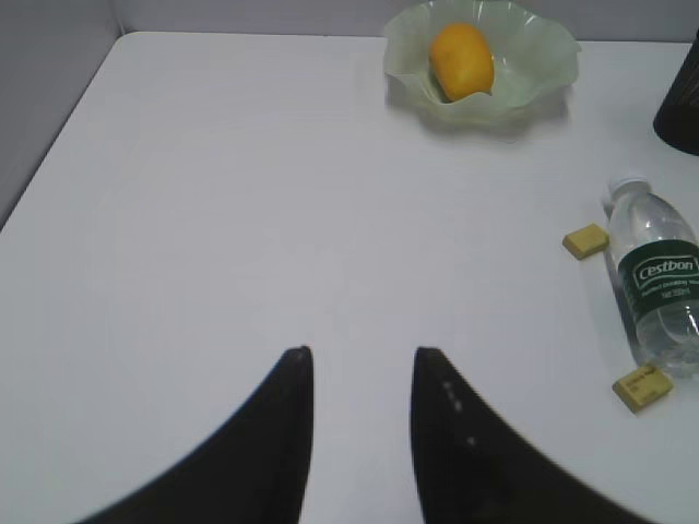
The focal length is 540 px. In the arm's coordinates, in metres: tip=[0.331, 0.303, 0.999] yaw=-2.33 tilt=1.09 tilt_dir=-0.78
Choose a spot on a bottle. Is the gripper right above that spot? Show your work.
Bottle: pixel (655, 289)
Spot straight below the gripper: below the picture
Offset right in the picture ~ 0.214 m
Offset up in the picture ~ 0.168 m
Picture right, in the arm's axes = (cos(yaw), sin(yaw)) = (cos(-2.33), sin(-2.33)) = (-0.688, -0.725)
Picture up, in the arm's axes = (-sin(yaw), cos(yaw)) = (0.725, -0.688)
Move = offset right * picture right + offset up * picture up = 0.214 * (-0.688, -0.725) + 0.168 * (0.725, -0.688) = (-0.025, -0.271) m
Target = tip + move = (0.331, 0.303) + (-0.025, -0.271) = (0.306, 0.032) m
Length of the move = sqrt((-0.025)**2 + (-0.271)**2) = 0.272 m
Lined up (within 0.02 m)? 0.272 >= 0.02, so no
